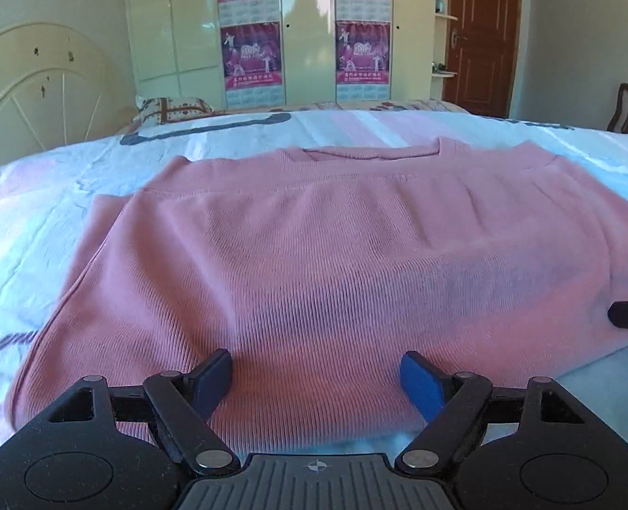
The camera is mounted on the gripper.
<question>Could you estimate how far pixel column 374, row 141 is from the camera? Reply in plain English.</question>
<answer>38.9 centimeters.</answer>
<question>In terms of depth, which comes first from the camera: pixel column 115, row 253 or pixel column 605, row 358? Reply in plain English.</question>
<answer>Pixel column 605, row 358, by the look of it.</answer>
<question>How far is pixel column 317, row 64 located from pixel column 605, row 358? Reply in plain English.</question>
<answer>237.8 centimeters</answer>
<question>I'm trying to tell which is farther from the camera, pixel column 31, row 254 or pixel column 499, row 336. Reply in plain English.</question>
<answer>Probably pixel column 31, row 254.</answer>
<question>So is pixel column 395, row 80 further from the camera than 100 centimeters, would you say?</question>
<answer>yes</answer>
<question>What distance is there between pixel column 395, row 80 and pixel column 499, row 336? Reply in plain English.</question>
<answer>~251.1 centimeters</answer>
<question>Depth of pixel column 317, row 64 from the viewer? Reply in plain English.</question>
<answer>The camera is 210.6 centimeters from pixel column 317, row 64.</answer>
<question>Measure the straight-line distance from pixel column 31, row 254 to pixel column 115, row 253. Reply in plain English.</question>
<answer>Close to 11.3 centimeters.</answer>
